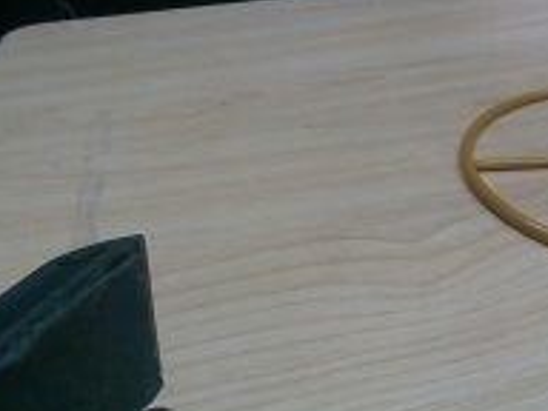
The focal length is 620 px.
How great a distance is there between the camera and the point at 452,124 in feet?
0.996

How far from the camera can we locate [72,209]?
280 millimetres

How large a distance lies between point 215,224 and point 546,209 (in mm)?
131

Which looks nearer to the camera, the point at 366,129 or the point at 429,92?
the point at 366,129

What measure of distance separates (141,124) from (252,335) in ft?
0.597

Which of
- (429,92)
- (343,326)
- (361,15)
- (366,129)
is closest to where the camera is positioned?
(343,326)

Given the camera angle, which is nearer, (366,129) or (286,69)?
(366,129)

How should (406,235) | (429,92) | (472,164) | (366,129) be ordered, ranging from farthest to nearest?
1. (429,92)
2. (366,129)
3. (472,164)
4. (406,235)

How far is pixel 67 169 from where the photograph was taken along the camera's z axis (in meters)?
0.313

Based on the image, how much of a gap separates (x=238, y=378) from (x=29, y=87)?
0.954 ft

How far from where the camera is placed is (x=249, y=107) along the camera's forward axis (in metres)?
0.349

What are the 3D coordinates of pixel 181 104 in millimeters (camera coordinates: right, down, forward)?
(-49, -56, 365)

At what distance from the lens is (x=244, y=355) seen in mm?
191

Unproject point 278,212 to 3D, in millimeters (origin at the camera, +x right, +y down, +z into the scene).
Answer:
(3, 3, 257)

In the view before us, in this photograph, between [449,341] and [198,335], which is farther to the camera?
[198,335]

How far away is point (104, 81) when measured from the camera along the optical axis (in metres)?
0.409

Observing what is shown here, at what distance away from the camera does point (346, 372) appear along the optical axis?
7.00 inches

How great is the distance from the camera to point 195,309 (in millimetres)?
213

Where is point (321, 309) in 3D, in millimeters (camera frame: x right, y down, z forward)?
(16, 34, 203)

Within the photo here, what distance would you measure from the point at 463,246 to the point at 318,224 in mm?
58

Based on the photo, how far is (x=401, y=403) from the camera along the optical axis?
0.541 feet

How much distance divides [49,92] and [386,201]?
0.236 metres

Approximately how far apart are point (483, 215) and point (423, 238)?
2.8 centimetres
